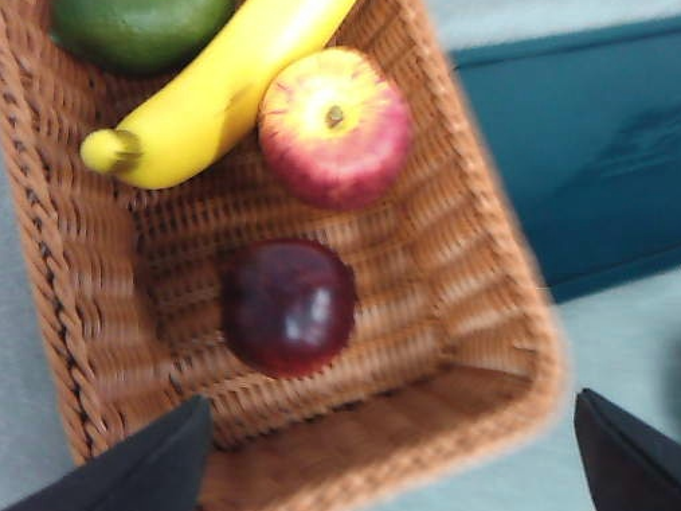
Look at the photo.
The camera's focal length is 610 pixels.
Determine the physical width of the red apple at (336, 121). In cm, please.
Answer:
6.8 cm
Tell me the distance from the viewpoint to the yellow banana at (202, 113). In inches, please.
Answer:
10.6 in
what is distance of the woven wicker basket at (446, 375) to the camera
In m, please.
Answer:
0.300 m
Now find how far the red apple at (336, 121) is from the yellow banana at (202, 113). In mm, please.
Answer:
60 mm
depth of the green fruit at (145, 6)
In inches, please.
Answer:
10.9 in
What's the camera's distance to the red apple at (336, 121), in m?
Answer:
0.264 m
